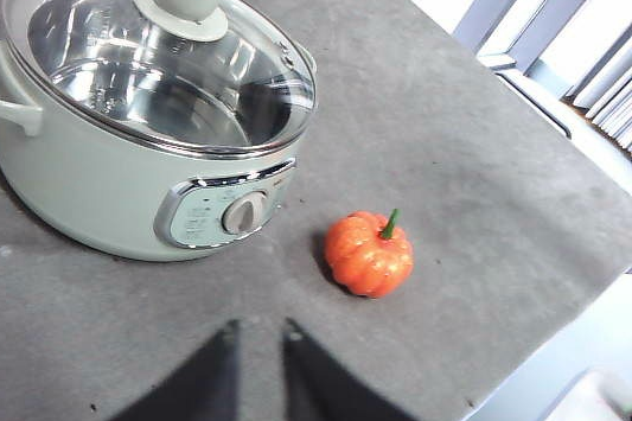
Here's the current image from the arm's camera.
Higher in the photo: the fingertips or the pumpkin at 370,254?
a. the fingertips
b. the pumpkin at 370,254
b. the pumpkin at 370,254

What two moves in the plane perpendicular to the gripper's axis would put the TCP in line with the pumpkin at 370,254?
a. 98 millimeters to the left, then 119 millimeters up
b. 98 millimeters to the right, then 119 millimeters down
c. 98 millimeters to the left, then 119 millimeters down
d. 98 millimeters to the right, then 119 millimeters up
b. 98 millimeters to the right, then 119 millimeters down

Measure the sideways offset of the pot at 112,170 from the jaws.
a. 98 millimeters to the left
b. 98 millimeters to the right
a. 98 millimeters to the left

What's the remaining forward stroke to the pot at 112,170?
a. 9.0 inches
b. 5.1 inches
a. 9.0 inches

